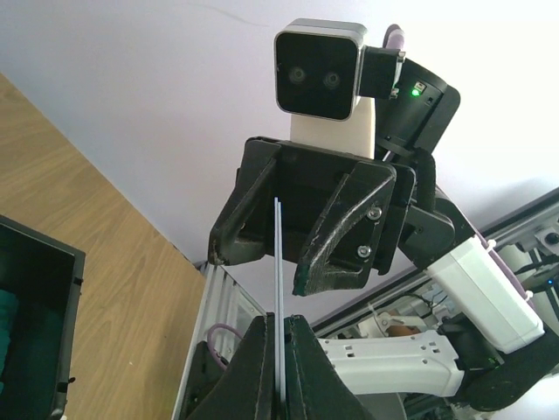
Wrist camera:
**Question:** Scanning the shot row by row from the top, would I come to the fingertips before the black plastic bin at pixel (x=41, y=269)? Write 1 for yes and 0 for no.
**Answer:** 0

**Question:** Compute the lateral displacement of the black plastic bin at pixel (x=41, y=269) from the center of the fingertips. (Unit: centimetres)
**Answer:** 21.3cm left

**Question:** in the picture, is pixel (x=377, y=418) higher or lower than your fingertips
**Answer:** lower

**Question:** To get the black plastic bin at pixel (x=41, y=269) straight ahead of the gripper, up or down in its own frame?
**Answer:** down

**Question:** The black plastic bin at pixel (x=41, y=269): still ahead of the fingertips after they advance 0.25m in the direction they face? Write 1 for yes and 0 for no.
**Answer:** 0

